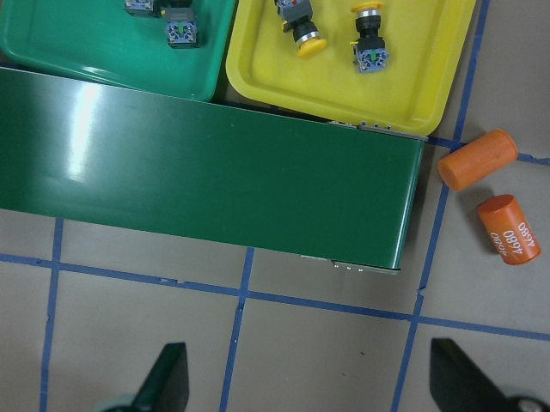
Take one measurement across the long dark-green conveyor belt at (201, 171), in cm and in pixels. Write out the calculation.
True span ≈ 14.6 cm
Edges: (191, 236), (212, 104)
Span in the image = √((212 − 191)² + (236 − 104)²) = 134 px
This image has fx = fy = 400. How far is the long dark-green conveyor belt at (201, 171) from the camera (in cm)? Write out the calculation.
Distance from the camera = focal length × true span ÷ span in the image = 400 × 14.6 ÷ 134 = 43.6 cm
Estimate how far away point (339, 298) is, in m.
0.535
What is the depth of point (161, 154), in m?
0.432
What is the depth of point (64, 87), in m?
0.419
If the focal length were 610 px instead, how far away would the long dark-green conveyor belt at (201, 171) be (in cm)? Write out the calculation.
Distance from the camera = focal length × true span ÷ span in the image = 610 × 14.6 ÷ 134 = 66.5 cm
